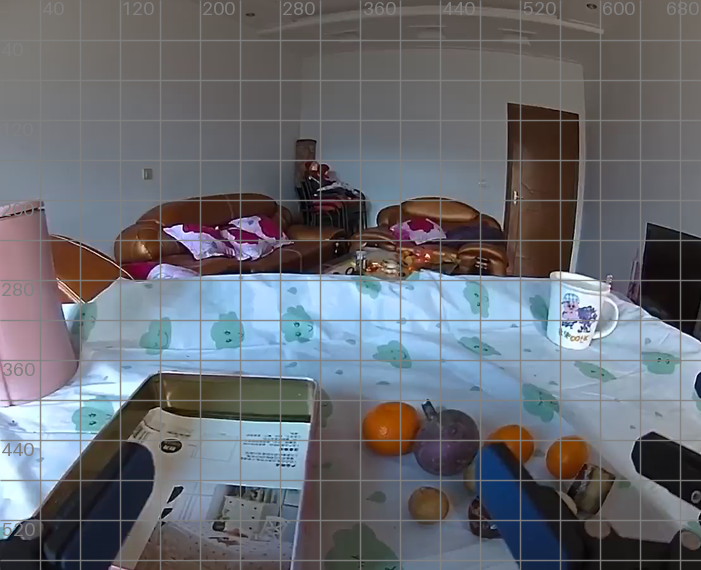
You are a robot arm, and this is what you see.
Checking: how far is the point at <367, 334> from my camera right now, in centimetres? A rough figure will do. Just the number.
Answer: 52
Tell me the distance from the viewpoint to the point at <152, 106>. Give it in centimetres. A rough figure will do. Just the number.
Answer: 260
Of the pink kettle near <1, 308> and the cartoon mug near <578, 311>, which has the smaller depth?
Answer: pink kettle
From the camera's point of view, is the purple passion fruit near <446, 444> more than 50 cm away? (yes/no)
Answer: no
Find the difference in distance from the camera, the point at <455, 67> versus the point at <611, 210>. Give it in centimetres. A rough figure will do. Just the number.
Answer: 91
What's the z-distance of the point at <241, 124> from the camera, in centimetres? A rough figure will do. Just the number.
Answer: 368
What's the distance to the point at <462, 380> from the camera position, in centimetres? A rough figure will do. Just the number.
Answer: 41
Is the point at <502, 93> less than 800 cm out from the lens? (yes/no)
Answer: yes
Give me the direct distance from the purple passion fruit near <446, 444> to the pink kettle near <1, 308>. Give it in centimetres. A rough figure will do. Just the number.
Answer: 43
